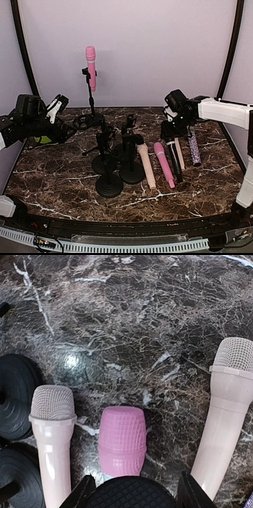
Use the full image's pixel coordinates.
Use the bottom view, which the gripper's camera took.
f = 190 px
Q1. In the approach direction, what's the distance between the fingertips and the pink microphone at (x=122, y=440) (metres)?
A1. 0.058

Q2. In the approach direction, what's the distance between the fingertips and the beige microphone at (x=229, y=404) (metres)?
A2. 0.063

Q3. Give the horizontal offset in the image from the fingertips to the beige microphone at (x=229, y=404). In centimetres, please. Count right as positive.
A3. 7.6

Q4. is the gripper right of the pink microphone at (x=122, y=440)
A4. yep

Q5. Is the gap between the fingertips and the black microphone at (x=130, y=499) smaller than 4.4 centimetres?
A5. yep

